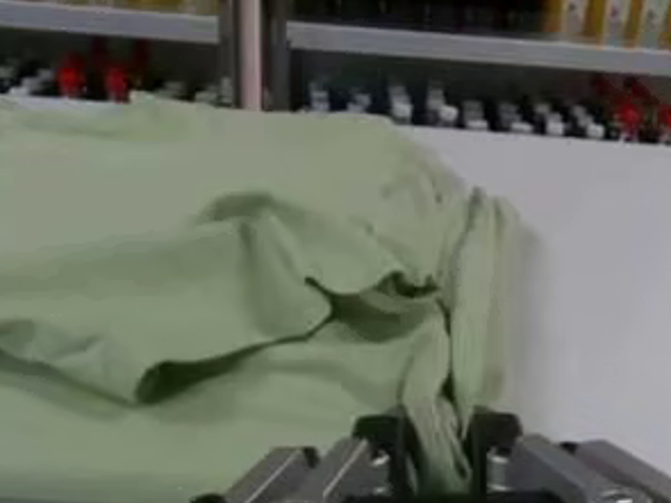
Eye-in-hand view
which nearer the spot at pixel (335, 397) vs the spot at pixel (367, 46) = spot at pixel (335, 397)
camera-to-spot at pixel (594, 7) distance (inches) = 49.3
the spot at pixel (474, 265)–the spot at pixel (633, 219) distance (inches) = 5.2
distance from camera to the spot at pixel (524, 114) (inches) = 58.1
